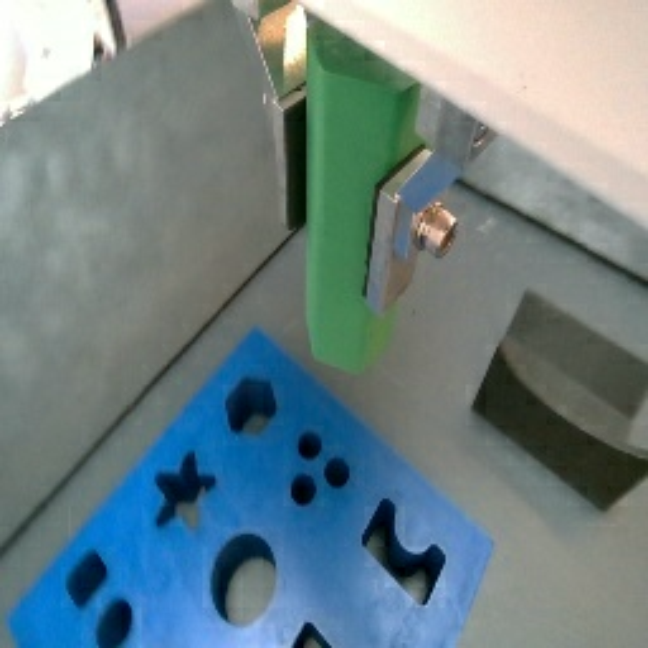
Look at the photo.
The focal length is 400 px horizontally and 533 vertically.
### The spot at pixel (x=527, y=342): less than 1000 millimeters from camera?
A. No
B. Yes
B

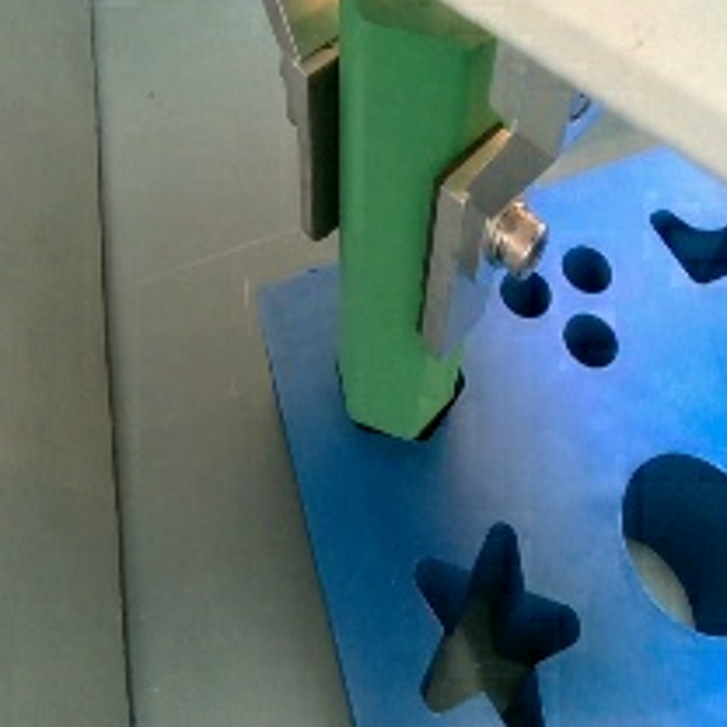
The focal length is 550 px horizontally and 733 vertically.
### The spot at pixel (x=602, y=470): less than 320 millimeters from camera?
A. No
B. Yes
B

